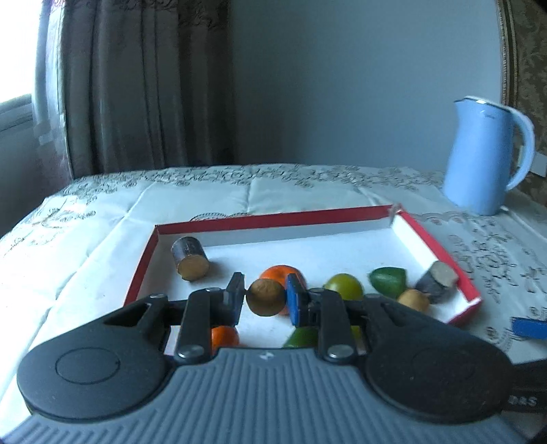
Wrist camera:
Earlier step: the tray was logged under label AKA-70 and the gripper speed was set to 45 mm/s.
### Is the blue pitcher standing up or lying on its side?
Standing upright

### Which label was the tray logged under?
The tray was logged under label AKA-70.

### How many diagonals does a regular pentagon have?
A regular pentagon has five diagonals.

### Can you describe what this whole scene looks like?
A black gripper reaches over a red-rimmed tray with a pale inside, holding a small brown round item among orange, green and brown objects. The tray is on a table with a patterned cloth, and a blue pitcher sits at the right. Behind the table are a plain bluish-grey surface and dark curtains.

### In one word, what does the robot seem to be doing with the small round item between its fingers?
Grasping

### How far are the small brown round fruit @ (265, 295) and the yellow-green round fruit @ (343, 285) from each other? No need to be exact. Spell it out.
ten centimetres

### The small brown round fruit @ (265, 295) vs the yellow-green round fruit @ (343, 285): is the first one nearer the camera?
yes

